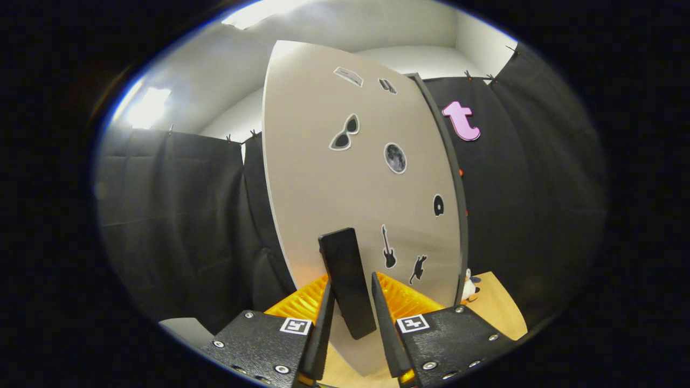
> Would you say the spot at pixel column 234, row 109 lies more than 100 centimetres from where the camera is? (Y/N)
Y
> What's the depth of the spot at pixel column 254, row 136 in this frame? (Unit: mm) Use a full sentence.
The spot at pixel column 254, row 136 is at a depth of 1308 millimetres.
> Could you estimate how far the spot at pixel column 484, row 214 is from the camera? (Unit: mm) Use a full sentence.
From where the picture was taken, the spot at pixel column 484, row 214 is about 771 millimetres away.
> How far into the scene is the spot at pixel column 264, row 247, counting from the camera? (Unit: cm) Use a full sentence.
The distance between the lens and the spot at pixel column 264, row 247 is 118 centimetres.
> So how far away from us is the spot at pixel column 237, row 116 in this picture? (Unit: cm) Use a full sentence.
The spot at pixel column 237, row 116 has a depth from the camera of 204 centimetres.
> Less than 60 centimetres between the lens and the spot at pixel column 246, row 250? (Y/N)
N
